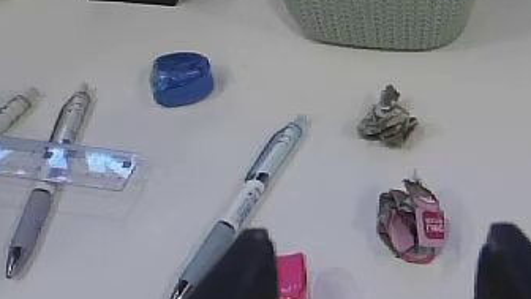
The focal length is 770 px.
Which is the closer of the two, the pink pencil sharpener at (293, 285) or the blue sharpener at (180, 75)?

the pink pencil sharpener

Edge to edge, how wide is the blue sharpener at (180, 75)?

3.8 centimeters

